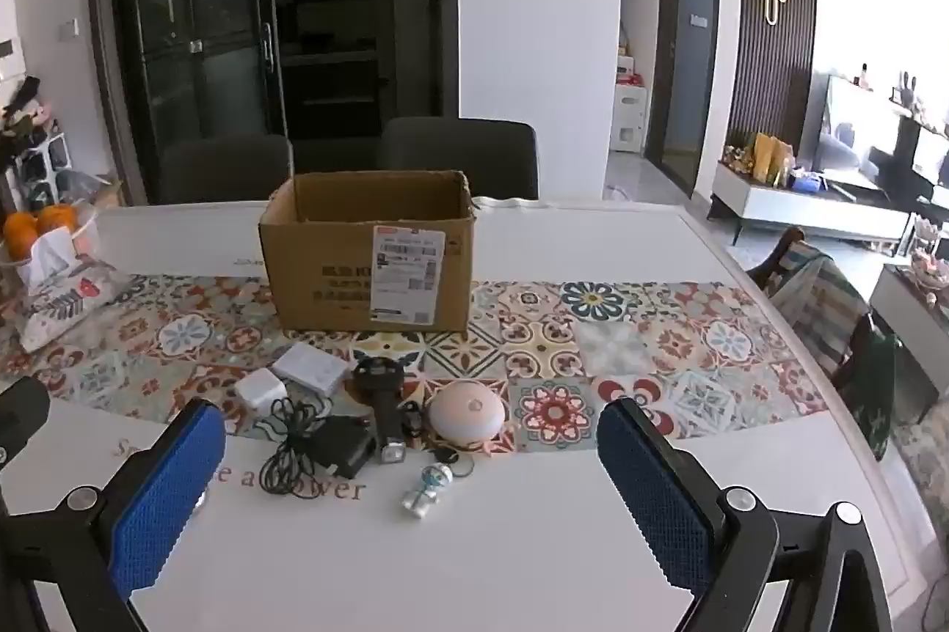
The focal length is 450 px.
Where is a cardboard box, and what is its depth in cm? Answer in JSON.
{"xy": [344, 240], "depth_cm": 47.1}
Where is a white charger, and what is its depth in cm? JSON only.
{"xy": [307, 365], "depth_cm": 48.3}
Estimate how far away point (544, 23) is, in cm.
140.0
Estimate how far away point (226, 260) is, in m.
0.717
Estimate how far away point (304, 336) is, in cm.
55.1
